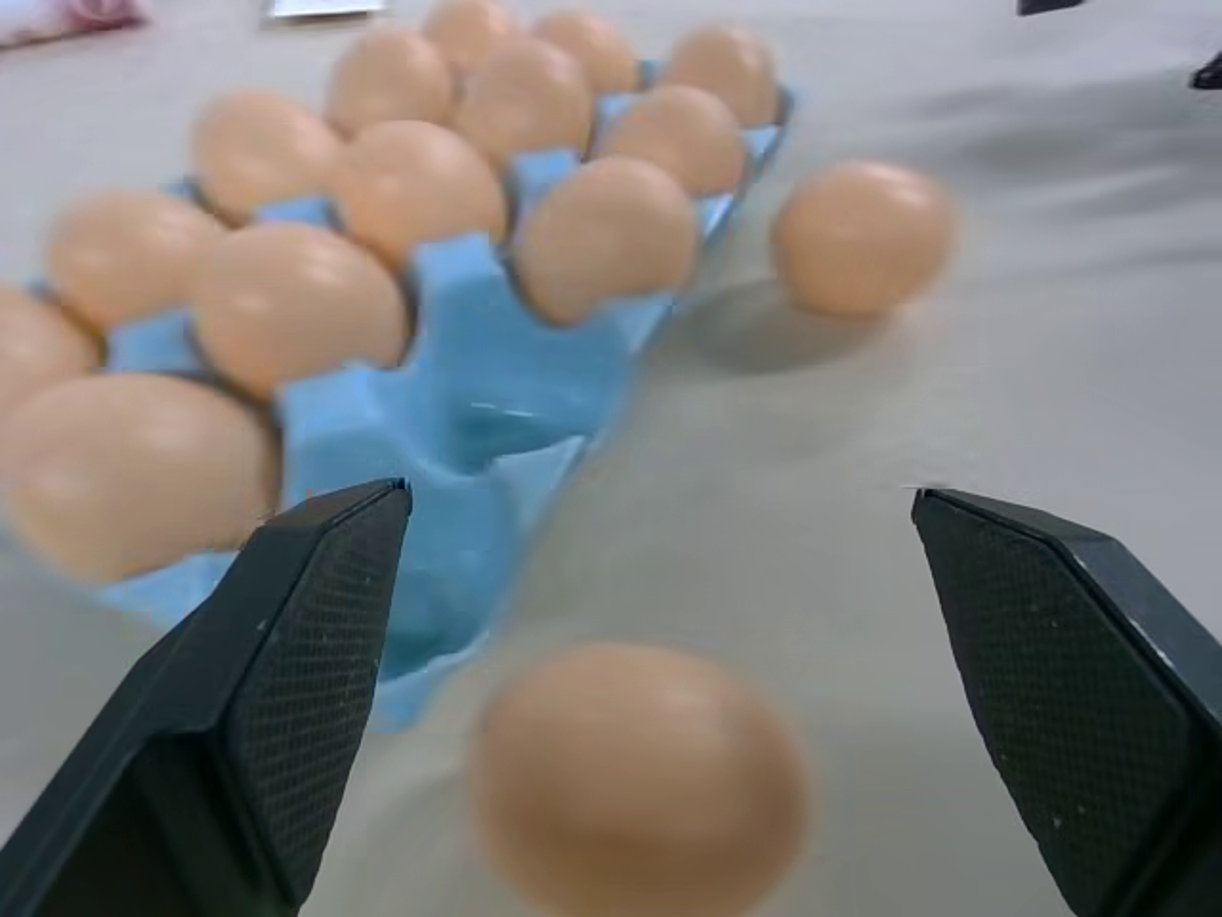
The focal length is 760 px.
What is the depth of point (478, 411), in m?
0.17
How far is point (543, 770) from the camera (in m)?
0.10
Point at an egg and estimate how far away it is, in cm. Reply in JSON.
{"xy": [863, 234], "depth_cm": 18.2}
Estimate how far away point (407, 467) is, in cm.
14.3
